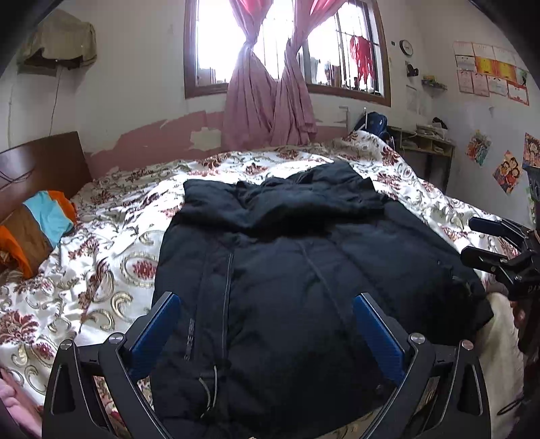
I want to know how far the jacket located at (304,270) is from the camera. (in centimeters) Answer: 27.6 cm
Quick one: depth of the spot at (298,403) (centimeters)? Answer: 14.5 cm
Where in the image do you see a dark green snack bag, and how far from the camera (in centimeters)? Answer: This photo doesn't show any dark green snack bag.
